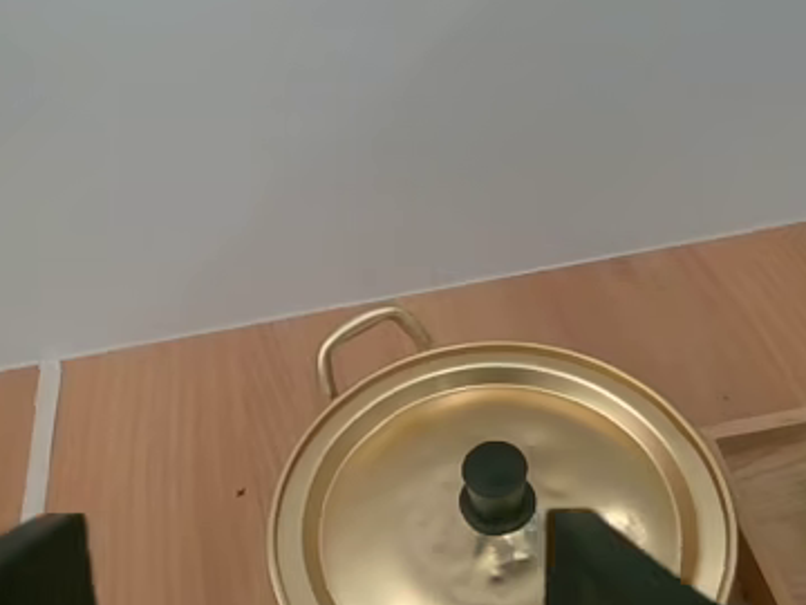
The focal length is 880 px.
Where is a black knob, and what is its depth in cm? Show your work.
Pixel: (495, 500)
Endpoints: (497, 442), (497, 534)
Size in the image = 534 - 442 = 92 px
Physical size ≈ 3.4 cm
Depth = focal length * physical size / size in the image = 880 * 3.4 / 92 = 32.5 cm
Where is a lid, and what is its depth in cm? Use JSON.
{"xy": [417, 496], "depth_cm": 33.1}
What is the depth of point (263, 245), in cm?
47.3
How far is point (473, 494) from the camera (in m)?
0.302
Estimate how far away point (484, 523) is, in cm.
31.5
